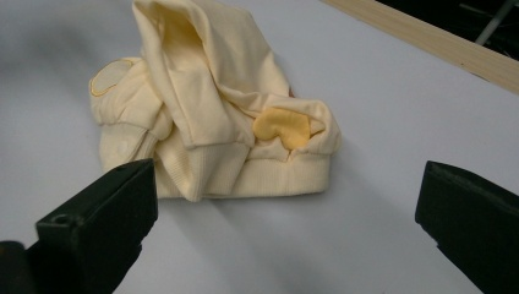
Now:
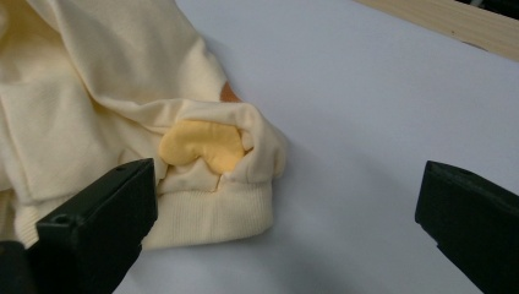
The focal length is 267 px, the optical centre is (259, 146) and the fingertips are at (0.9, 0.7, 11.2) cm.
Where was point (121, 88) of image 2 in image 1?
[231, 81]
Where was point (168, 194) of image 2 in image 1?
[253, 159]
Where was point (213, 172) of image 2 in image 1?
[286, 147]
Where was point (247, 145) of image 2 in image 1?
[314, 129]
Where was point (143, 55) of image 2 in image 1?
[242, 59]
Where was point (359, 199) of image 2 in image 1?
[386, 178]
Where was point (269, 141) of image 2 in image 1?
[334, 127]
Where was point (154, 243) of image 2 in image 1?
[244, 193]
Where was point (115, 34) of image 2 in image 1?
[227, 43]
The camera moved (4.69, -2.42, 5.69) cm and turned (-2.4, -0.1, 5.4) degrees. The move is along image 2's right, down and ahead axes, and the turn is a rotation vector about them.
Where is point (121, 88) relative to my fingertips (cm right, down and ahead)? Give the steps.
Match in image 1: (231, 81)
Lens distortion: small
With the camera's turn undone = (231, 81) rotated by (2.4, 0.1, -5.4) degrees = (225, 72)
Disparity in x = 225 − 121 = 104 px
Pixels from centre = 225 − 259 = -34 px
Depth = (focal length × move right − pixels from centre × move ahead) / disparity = (267 × 4.69 − (-34) × 5.69) / 104 = (1252.23 − (-193.46)) / 104 = 1445.69 / 104 = 13.9 cm
Right of the camera = (x − centre x) × depth / focal length = (121 − 259) × 13.9 / 267 = -7.2 cm
Down from the camera = (y − centre y) × depth / focal length = (88 − 146) × 13.9 / 267 = -3.0 cm
From the fingertips = (right, down, depth) − fingertips = (-7.2, -3.0, 13.9) − (0.9, 0.7, 11.2) = (-8.1, -3.7, 2.7) cm
If I closed now, would that point be between the fingertips? no
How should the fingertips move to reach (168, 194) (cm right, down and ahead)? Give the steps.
Match in image 1: (253, 159)
Lens distortion: small
With the camera's turn undone = (253, 159) rotated by (2.4, 0.1, -5.4) degrees = (254, 148)
Disparity in x = 254 − 168 = 86 px
Pixels from centre = 254 − 259 = -5 px
Depth = (focal length × move right − pixels from centre × move ahead) / disparity = (267 × 4.69 − (-5) × 5.69) / 86 = (1252.23 − (-28.45)) / 86 = 1280.68 / 86 = 14.9 cm
Right of the camera = (x − centre x) × depth / focal length = (168 − 259) × 14.9 / 267 = -5.1 cm
Down from the camera = (y − centre y) × depth / focal length = (194 − 146) × 14.9 / 267 = 2.7 cm
From the fingertips = (right, down, depth) − fingertips = (-5.1, 2.7, 14.9) − (0.9, 0.7, 11.2) = (-6.0, 2.0, 3.7) cm
If I closed now, would that point be between the fingertips? no
